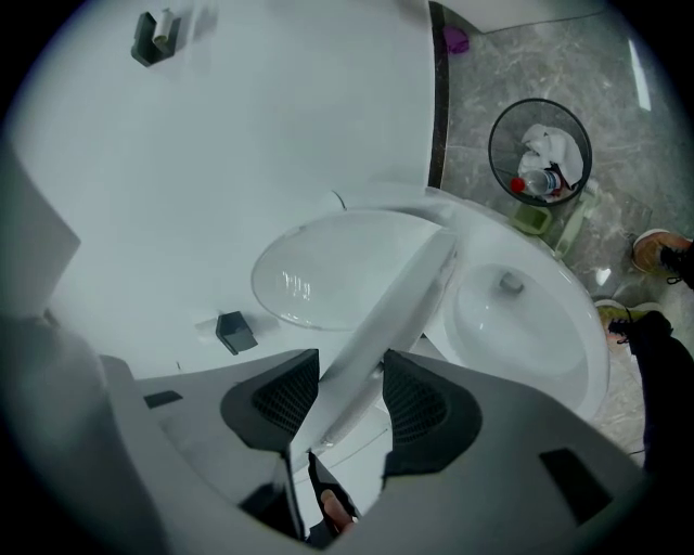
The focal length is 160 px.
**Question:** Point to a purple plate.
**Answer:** This photo doesn't show any purple plate.

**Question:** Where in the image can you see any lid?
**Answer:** (319,283)

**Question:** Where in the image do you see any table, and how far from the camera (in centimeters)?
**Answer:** I don't see any table in this image.

